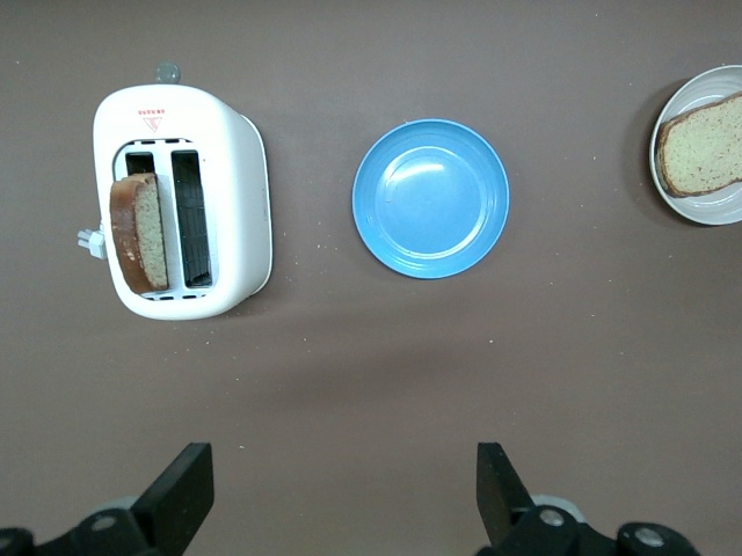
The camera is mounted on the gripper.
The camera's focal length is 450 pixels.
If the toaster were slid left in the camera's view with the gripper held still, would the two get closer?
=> no
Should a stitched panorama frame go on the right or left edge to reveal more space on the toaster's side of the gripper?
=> left
